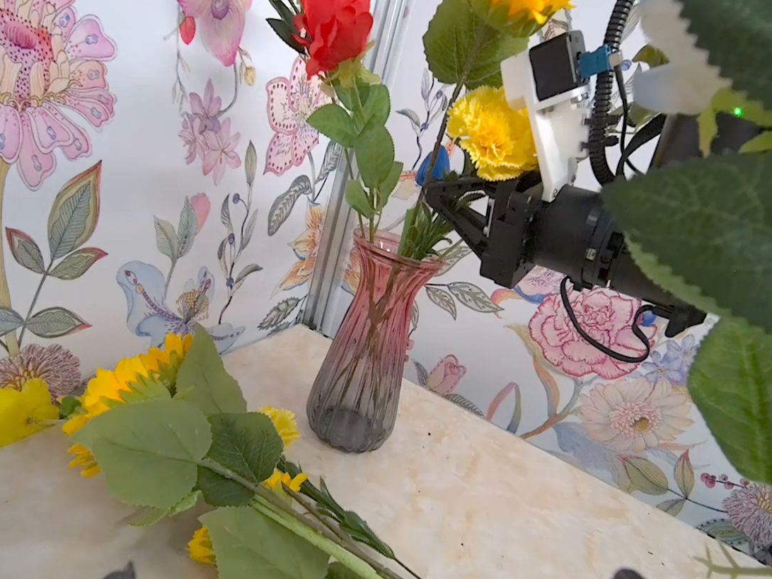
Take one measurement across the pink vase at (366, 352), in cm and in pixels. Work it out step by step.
Actual size: about 21.1 cm
Endpoints: (338, 448), (397, 251)
Apparent size = sqrt((397 - 338)^2 + (448 - 251)^2) = 206 px
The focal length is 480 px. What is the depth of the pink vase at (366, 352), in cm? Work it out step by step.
Depth = focal length * actual size / apparent size = 480 * 21.1 / 206 = 49.2 cm
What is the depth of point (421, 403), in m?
0.675
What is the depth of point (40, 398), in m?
0.431
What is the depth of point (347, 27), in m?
0.364
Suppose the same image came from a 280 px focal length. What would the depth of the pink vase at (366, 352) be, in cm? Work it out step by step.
Depth = focal length * actual size / apparent size = 280 * 21.1 / 206 = 28.7 cm
